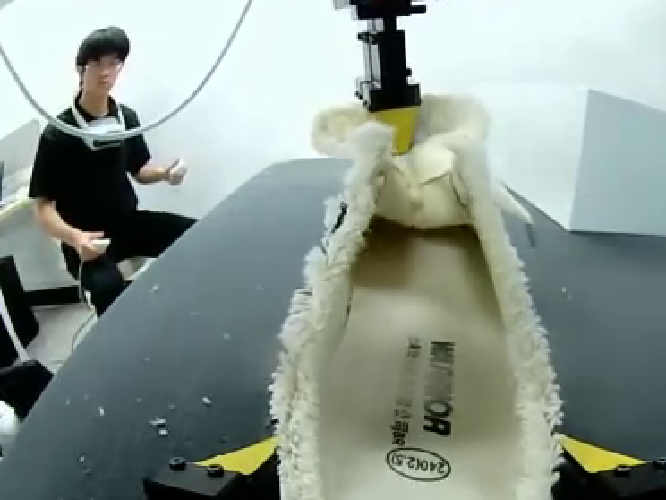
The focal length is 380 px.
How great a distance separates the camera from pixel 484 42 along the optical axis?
106.3cm

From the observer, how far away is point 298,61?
1285mm

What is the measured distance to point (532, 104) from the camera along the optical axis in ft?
1.209

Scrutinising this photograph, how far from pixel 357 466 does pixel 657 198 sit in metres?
0.397

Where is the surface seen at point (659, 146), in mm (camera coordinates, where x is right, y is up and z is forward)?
(307, 121, 260)

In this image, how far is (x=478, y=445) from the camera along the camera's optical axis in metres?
0.081

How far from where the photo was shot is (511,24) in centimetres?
99.5

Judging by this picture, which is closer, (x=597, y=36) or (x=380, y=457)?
(x=380, y=457)

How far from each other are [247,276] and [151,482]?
19.2cm

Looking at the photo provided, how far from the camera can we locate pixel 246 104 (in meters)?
1.411

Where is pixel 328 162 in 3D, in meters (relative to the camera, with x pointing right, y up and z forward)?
(-0.012, 0.155, 0.661)

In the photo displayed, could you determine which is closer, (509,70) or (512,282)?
(512,282)

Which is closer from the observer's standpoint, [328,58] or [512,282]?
[512,282]

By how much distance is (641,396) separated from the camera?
117 mm

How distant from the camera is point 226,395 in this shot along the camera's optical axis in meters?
0.153

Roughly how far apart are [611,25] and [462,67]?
548mm

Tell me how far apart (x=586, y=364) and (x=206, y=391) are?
0.586 feet

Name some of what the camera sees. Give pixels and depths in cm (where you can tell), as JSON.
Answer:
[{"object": "insole", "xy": [419, 405], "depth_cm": 9.5}, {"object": "tongue", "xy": [394, 183]}]
